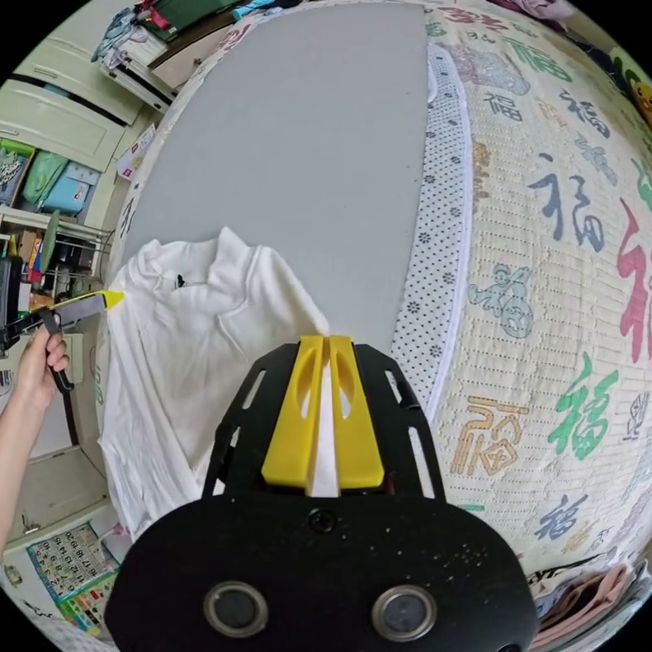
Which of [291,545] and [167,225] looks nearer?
[291,545]

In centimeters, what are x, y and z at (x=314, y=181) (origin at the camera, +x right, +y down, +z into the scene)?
(-1.3, -16.6, 24.2)

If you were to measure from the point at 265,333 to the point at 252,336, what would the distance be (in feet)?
0.053

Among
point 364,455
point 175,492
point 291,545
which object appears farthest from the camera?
point 175,492

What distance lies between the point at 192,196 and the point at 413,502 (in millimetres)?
413

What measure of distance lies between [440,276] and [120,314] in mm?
456

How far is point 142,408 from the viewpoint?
28.5cm

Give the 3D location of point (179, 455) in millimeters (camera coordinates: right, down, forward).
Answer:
(-213, 182, 263)

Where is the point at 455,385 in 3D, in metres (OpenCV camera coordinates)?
(0.128, 0.057, 0.205)

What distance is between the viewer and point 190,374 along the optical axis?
0.264m

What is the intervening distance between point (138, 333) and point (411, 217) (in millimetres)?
392

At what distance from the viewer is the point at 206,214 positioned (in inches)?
11.04

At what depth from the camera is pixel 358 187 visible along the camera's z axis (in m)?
0.229

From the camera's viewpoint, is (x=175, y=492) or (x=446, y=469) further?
(x=175, y=492)

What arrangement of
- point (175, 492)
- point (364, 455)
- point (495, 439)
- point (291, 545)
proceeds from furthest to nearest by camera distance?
point (175, 492) → point (495, 439) → point (364, 455) → point (291, 545)

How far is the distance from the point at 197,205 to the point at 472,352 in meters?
0.396

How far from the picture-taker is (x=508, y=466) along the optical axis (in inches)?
6.94

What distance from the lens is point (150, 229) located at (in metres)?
0.319

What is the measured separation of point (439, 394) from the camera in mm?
208

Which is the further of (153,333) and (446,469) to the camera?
(153,333)

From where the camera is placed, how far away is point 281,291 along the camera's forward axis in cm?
22.7

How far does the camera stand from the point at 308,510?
1.72 inches

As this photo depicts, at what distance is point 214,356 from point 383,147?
0.312 m
